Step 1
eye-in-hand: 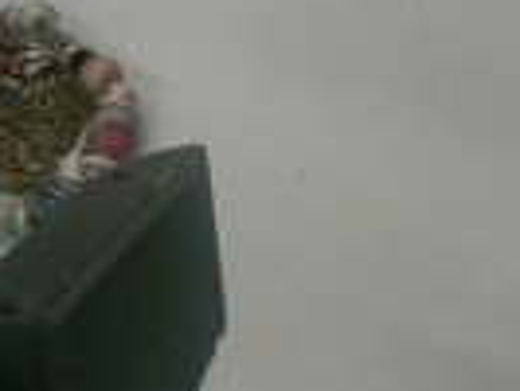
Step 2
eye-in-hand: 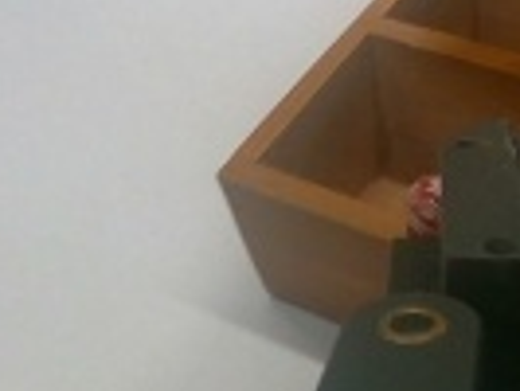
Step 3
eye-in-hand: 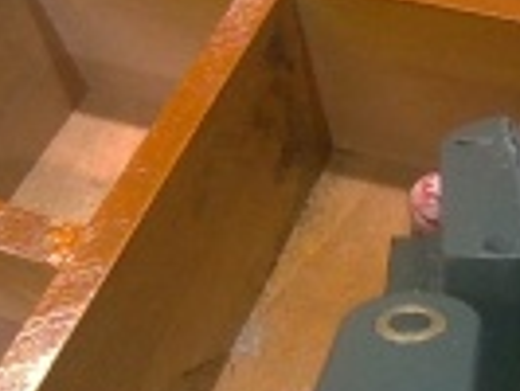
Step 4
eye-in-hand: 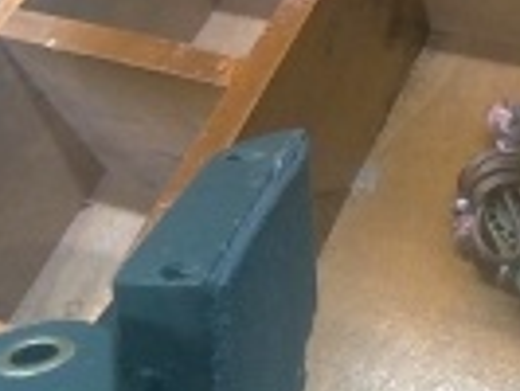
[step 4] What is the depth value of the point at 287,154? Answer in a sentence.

The point at 287,154 sits about 9.5cm away.

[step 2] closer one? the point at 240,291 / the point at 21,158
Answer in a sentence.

It looks like the point at 240,291 is nearer.

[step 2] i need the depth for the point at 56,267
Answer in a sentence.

I'd estimate 27.3cm.

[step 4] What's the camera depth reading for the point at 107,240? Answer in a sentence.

It's about 21.5cm away.

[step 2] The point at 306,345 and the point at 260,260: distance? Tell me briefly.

~2.6cm

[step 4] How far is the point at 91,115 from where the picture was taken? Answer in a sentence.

I'd say 20.2cm.

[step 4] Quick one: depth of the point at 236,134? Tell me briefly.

Roughly 15.7cm from the viewpoint.

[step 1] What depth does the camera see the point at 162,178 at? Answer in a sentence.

I'd say 9.3cm.

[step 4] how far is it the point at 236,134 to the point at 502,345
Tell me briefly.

About 6.8cm apart.

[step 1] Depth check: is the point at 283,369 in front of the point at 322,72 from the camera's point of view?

Yep

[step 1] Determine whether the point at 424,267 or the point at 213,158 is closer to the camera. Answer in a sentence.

The point at 424,267 is nearer the lens.

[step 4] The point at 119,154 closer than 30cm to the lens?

Yep

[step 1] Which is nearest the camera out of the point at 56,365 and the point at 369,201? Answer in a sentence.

The point at 56,365 is closer to the camera.

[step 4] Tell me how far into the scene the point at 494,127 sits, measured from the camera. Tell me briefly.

Close to 18.8cm.

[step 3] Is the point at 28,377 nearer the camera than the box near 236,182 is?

Yep

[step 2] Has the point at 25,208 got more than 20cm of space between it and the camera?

Yep

